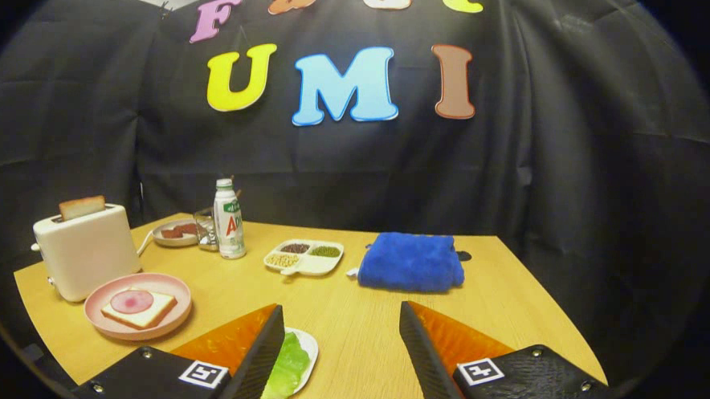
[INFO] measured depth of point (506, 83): 22 inches
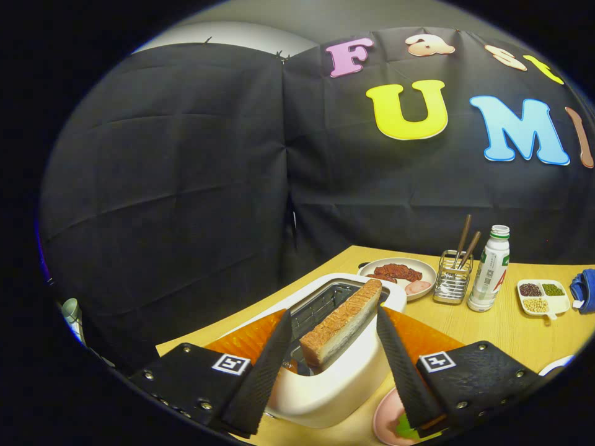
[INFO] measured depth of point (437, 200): 22 inches
